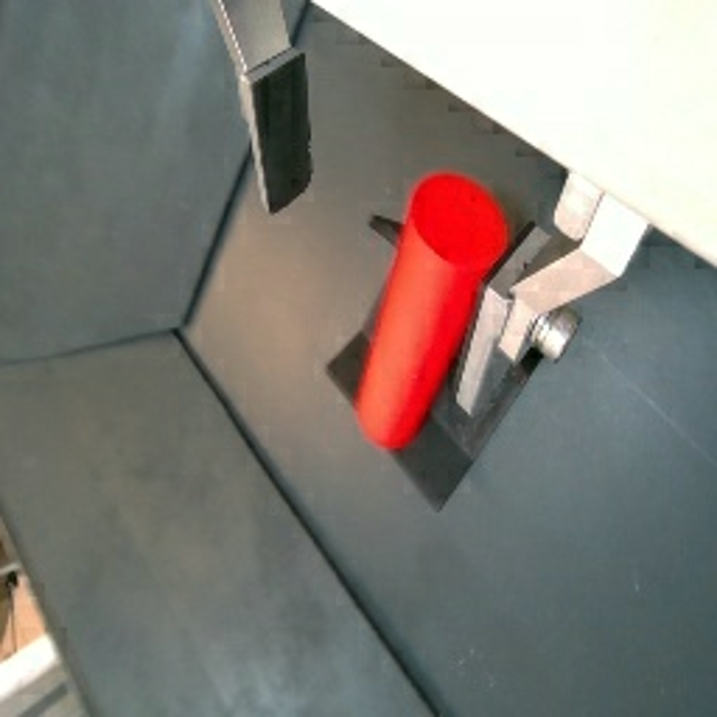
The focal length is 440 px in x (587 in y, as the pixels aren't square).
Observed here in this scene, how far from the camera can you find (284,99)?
0.140 m

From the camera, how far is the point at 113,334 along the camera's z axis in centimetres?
46.7

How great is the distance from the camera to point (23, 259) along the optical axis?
424mm

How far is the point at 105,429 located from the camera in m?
0.439

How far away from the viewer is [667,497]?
0.274 m

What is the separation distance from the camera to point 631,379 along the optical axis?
0.914 feet

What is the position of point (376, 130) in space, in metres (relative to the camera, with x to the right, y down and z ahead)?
(0.021, -0.138, 0.350)

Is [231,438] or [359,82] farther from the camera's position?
[231,438]

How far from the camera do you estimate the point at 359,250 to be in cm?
36.6

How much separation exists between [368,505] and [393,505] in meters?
0.024

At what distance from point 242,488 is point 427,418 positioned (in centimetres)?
19.2

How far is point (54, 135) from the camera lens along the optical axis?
38.4 centimetres

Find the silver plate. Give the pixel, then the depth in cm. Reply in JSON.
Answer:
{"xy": [438, 469], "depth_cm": 32.3}

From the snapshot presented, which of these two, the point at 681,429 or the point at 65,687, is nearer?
the point at 681,429

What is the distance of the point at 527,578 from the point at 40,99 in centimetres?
49.3

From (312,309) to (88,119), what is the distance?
23.4cm

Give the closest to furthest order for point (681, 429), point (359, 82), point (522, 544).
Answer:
point (681, 429) → point (522, 544) → point (359, 82)

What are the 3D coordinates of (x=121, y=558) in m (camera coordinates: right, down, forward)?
(-0.209, 0.137, 0.396)
